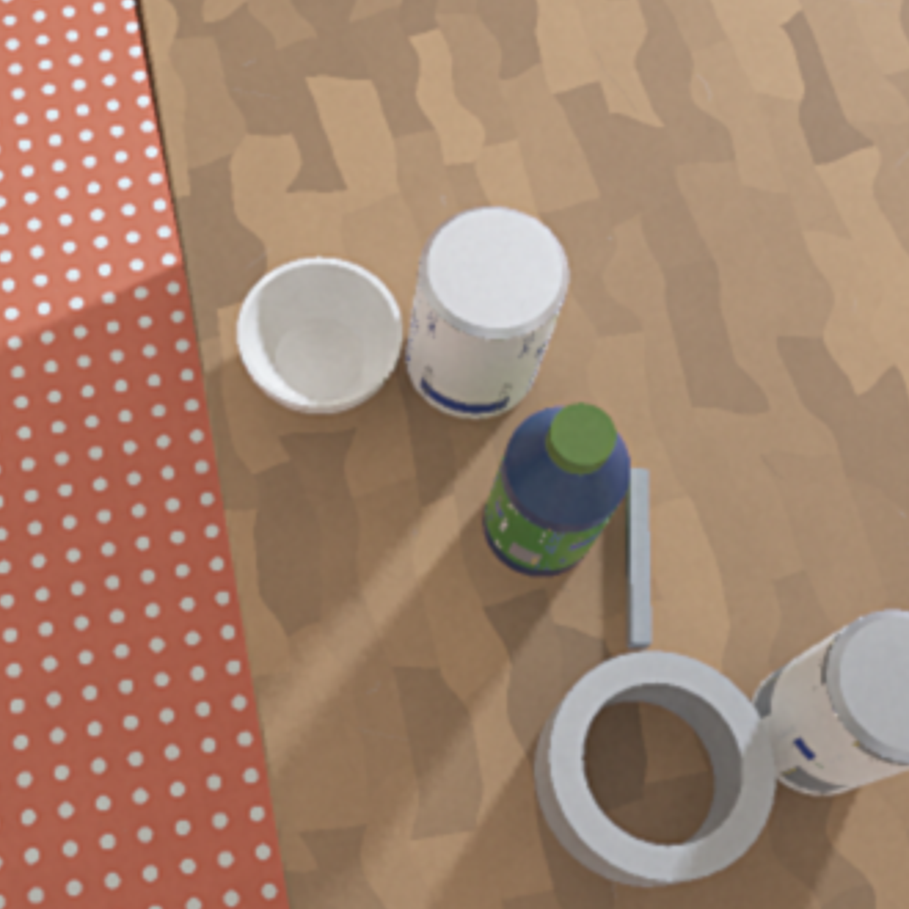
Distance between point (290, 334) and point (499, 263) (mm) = 147
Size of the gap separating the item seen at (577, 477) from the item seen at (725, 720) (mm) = 57
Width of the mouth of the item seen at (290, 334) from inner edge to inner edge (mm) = 82
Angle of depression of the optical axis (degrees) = 69
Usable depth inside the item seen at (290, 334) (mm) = 35
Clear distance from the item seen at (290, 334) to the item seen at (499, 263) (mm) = 4
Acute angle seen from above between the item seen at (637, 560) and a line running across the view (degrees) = 88
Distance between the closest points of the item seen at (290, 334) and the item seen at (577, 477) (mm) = 77
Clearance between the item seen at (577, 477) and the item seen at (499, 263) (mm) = 34
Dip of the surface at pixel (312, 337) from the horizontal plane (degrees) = 0
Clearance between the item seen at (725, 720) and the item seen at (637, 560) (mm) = 12
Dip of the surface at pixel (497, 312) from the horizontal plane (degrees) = 1
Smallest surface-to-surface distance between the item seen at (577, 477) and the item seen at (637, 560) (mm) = 17
